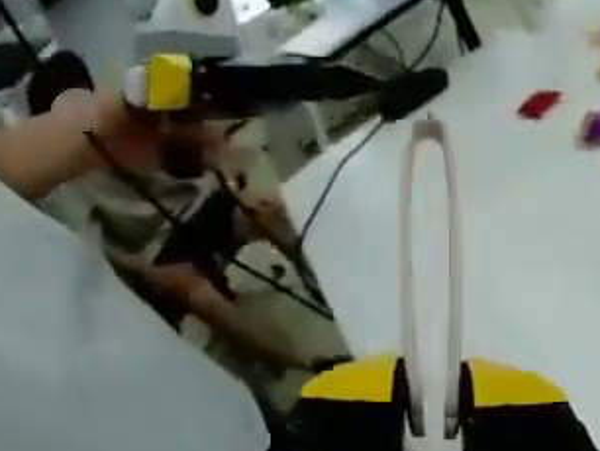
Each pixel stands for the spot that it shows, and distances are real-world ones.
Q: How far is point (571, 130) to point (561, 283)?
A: My estimate is 15.4 cm.
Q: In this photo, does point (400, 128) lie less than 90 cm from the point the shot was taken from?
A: yes
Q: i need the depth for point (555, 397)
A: The camera is 7.7 cm from point (555, 397).
